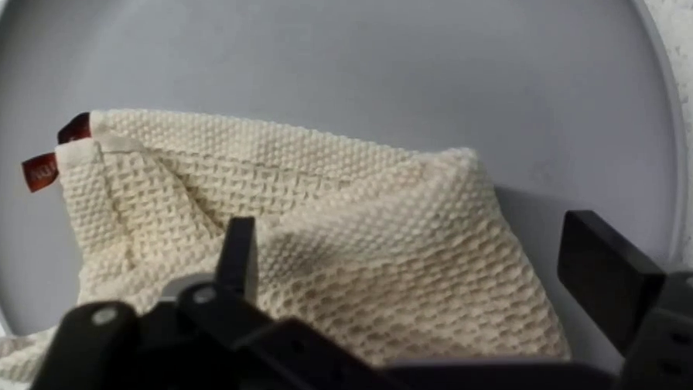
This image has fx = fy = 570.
camera to the cloth at x=267, y=164 distance pls
I need it in m. -> 0.198
What's the depth of the spot at x=39, y=331 in this frame? I need it in m. -> 0.227
Estimate, in the real 3D scene, the distance from the spot at x=671, y=107 to the cloth at x=267, y=164. I need it in m. -> 0.137
